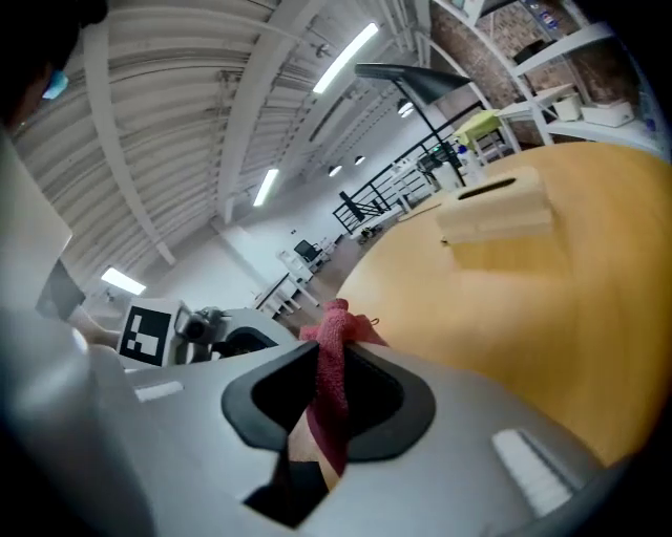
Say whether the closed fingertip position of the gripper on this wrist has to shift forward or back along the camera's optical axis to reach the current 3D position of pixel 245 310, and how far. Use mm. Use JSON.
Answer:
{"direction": "forward", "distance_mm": 46}

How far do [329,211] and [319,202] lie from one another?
0.458m

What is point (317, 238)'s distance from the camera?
4.669 metres

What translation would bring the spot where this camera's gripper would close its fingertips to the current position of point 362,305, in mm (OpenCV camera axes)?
(86, 62, 312)

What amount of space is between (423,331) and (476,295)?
0.340 feet

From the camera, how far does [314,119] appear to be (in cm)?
249.9

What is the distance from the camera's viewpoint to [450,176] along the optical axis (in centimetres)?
42.7

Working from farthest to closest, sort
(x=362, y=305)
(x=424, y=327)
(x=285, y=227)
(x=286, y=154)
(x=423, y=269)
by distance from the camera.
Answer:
(x=285, y=227), (x=286, y=154), (x=362, y=305), (x=423, y=269), (x=424, y=327)

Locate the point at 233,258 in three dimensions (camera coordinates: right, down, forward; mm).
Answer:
(-2310, -112, 3320)

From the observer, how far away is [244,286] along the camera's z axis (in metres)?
3.284

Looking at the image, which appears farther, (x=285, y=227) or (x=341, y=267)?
(x=285, y=227)

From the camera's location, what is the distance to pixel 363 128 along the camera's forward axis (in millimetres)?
4036

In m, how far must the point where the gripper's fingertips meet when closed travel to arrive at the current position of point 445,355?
0.189

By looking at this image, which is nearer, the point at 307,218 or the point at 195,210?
the point at 195,210

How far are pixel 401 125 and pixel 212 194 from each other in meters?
5.349

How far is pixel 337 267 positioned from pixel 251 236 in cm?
229.3

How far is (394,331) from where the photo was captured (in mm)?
275

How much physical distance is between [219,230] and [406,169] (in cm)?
402.9

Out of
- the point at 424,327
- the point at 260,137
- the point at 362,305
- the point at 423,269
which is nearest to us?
the point at 424,327

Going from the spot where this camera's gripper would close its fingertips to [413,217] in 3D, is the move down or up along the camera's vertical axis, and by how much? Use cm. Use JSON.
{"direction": "up", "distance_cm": 24.5}

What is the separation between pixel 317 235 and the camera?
15.417 ft

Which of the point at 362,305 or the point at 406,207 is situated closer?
the point at 362,305

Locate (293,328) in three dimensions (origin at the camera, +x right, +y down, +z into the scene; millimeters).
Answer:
(-652, 1070, 2436)

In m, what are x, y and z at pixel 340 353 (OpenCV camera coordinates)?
(0.005, 0.056, 0.091)

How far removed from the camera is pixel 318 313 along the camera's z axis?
7.503 ft

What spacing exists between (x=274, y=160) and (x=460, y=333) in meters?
4.228

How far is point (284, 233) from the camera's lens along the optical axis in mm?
4195
